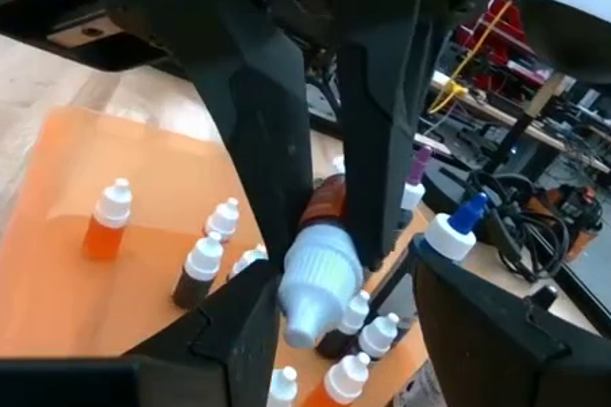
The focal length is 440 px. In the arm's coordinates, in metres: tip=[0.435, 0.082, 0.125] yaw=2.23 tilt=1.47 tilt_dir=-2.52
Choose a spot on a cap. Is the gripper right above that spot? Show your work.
Cap: at (318, 273)
Spot straight below the gripper: (348, 269)
Offset right in the picture ≈ -0.011 m
Offset up in the picture ≈ -0.016 m
Picture right, in the arm's axes = (cos(yaw), sin(yaw)) = (cos(2.23), sin(2.23)) = (-0.612, 0.790)
Picture up, in the arm's axes = (-sin(yaw), cos(yaw)) = (-0.790, -0.612)
Move = offset right × picture right + offset up × picture up = -0.011 × (-0.612, 0.790) + (-0.016) × (-0.790, -0.612) = (0.019, 0.001) m
New position = tip + move = (0.435, 0.082) + (0.019, 0.001) = (0.454, 0.083) m
Length of the move = √(0.019² + 0.001²) = 0.019 m
Lined up (within 0.02 m)? 0.019 < 0.02, so yes
